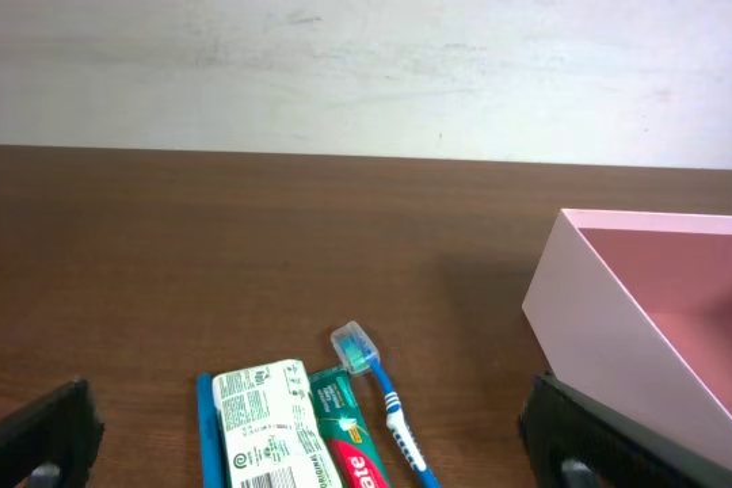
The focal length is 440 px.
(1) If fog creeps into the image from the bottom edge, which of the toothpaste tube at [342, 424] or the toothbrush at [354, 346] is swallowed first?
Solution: the toothpaste tube
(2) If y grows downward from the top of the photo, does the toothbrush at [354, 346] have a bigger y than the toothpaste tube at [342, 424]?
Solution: no
